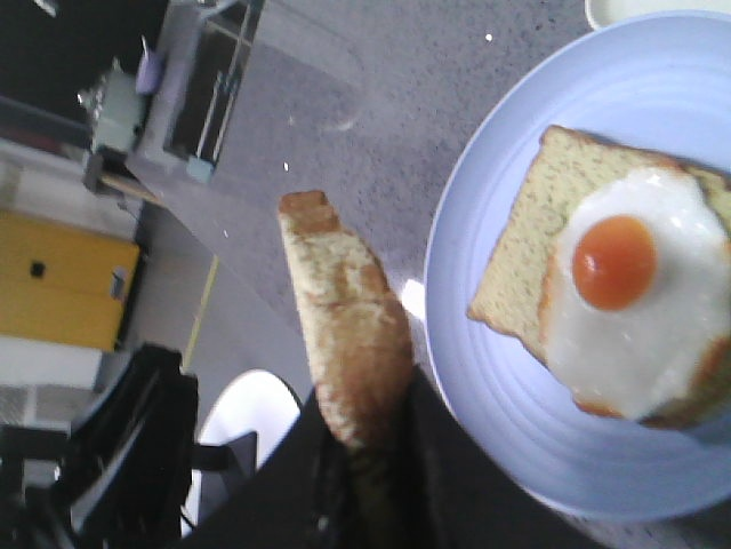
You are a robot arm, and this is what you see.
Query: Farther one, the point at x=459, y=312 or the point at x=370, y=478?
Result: The point at x=459, y=312 is deeper.
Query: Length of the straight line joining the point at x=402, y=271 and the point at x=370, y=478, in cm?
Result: I get 33.4 centimetres.
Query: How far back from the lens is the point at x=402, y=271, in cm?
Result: Somewhere near 42.4 centimetres.
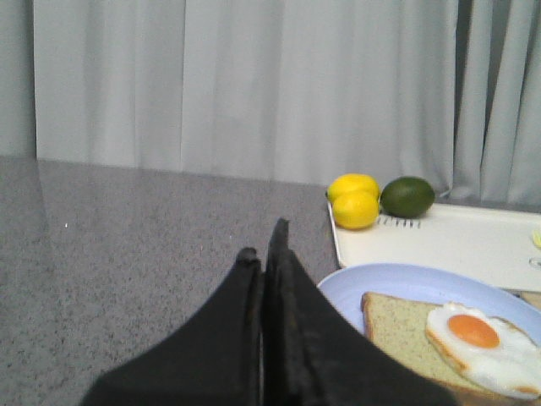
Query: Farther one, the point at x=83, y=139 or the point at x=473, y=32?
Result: The point at x=83, y=139 is deeper.
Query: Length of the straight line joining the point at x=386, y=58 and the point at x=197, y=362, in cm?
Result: I get 74.5 centimetres.
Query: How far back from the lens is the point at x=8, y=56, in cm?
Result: Somewhere near 76.8 centimetres.
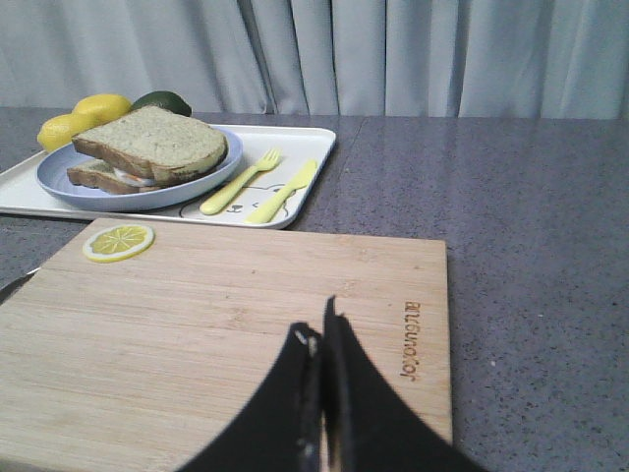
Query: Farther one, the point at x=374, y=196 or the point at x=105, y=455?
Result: The point at x=374, y=196 is deeper.
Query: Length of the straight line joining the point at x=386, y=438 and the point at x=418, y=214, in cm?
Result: I get 42.5 centimetres.
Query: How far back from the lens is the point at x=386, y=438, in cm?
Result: Somewhere near 6.8 centimetres.
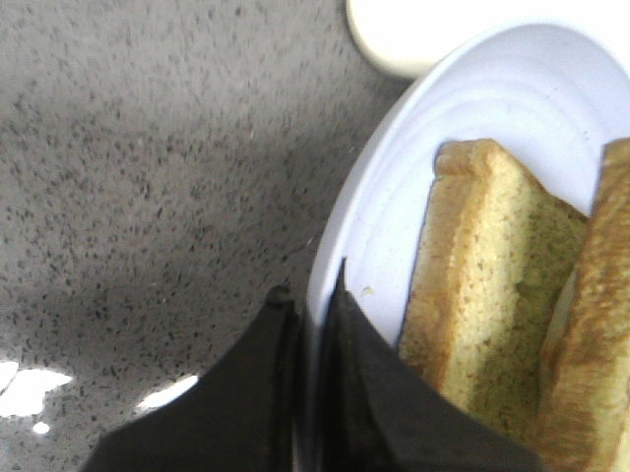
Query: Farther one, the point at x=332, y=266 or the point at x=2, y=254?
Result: The point at x=2, y=254 is deeper.
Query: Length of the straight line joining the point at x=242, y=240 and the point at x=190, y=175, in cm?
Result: I get 3.5 centimetres.
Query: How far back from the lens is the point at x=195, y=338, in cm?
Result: Somewhere near 19.9 centimetres.
